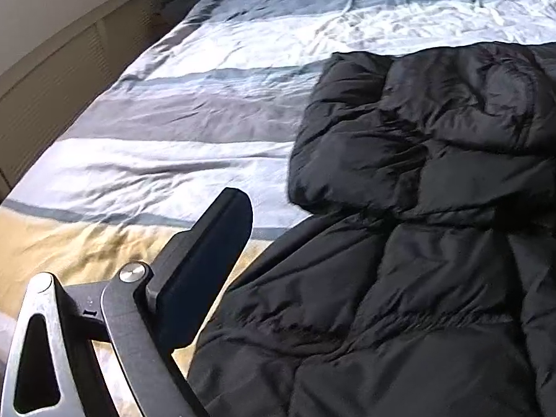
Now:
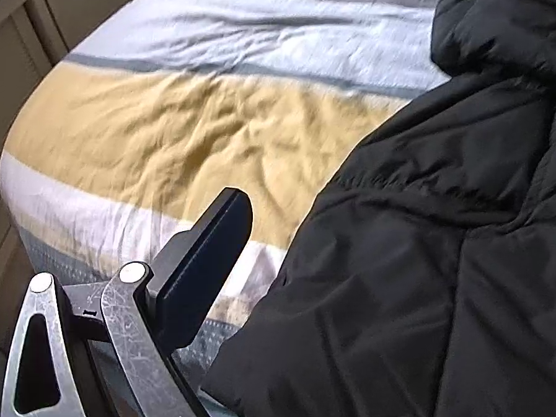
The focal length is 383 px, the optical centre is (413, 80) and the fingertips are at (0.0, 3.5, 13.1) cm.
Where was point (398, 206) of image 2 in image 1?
[251, 342]
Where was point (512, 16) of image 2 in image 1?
[343, 160]
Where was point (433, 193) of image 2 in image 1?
[276, 330]
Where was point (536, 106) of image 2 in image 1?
[368, 242]
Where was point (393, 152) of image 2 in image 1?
[249, 297]
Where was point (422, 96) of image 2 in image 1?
[280, 238]
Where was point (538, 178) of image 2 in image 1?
[361, 311]
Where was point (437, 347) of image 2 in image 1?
out of view
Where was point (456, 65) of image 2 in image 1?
[309, 205]
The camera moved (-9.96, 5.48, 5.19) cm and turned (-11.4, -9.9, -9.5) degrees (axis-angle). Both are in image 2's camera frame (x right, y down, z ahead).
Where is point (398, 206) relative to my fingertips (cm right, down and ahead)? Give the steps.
Same point in image 1: (251, 342)
Lens distortion: too large to triangulate
Estimated depth ≈ 22.6 cm
Right of the camera ≈ -0.9 cm
Down from the camera ≈ 7.7 cm
From the fingertips = (right, down, depth) - fingertips = (-0.9, 7.7, 22.6) - (0.0, 3.5, 13.1) = (-0.9, 4.2, 9.5) cm
If I closed now, would that point be between the fingertips? no
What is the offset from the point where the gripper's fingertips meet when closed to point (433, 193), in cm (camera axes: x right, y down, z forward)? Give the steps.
Same point in image 1: (276, 330)
Lens distortion: too large to triangulate
Estimated depth ≈ 23.3 cm
Right of the camera ≈ 1.3 cm
Down from the camera ≈ 7.1 cm
From the fingertips = (right, down, depth) - fingertips = (1.3, 7.1, 23.3) - (0.0, 3.5, 13.1) = (1.3, 3.6, 10.2) cm
If I closed now, would that point be between the fingertips? no
